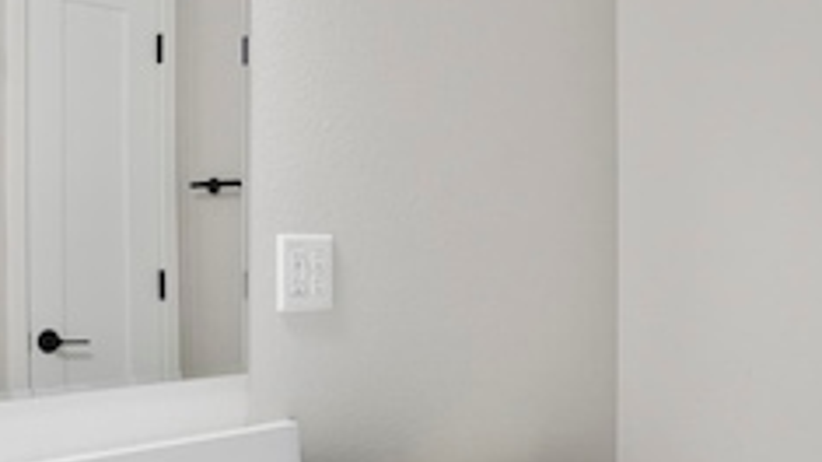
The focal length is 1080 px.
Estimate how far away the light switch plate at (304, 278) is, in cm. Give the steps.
Edge pixels: (304, 233), (304, 313)
Real size ≈ 12.1 cm
Apparent size = 313 − 233 = 80 px
Depth = focal length × real size / apparent size = 1080 × 12.1 / 80 = 163.3 cm
